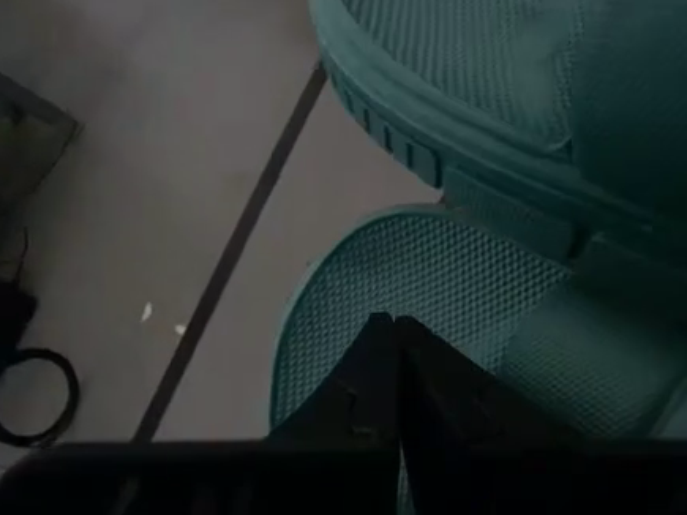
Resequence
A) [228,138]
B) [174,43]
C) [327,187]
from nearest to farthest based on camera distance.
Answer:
[327,187], [228,138], [174,43]

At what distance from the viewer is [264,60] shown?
1.808 metres

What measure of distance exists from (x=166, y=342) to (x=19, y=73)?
82.05 inches

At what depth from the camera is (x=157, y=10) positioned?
7.507ft

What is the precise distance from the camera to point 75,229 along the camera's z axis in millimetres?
1992

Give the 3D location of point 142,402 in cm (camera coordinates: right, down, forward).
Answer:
(-59.8, 43.1, 152.1)

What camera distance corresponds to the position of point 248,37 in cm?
190.2

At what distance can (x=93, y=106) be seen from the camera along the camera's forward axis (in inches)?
88.79

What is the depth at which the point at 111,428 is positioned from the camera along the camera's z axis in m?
1.538

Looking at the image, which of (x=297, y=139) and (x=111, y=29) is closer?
(x=297, y=139)

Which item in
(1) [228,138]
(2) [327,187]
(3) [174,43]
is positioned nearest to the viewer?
(2) [327,187]

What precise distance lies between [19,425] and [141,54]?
155.4 cm

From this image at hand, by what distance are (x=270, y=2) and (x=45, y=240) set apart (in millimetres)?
1299

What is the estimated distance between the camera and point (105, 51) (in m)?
2.386

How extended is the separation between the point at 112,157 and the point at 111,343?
79.7 cm

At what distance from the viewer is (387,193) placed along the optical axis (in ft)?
4.489

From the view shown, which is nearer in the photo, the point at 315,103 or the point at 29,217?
the point at 315,103

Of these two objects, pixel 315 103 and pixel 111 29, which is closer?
pixel 315 103

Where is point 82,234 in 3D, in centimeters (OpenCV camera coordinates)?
(-99.9, -8.7, 195.8)

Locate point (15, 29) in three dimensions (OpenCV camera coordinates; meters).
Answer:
(-1.919, -1.333, 2.966)

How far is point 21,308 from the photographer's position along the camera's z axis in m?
1.892

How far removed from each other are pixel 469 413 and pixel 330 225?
1.365 meters

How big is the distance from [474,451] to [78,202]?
227.1 cm
